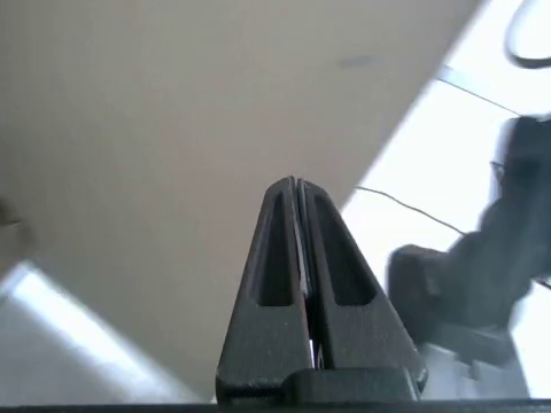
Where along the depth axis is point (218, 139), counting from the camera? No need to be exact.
Roughly 17 in.
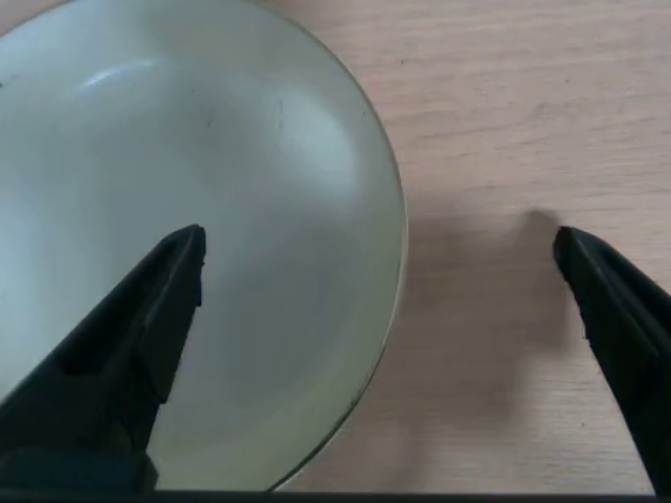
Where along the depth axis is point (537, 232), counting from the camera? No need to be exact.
Roughly 5 in.
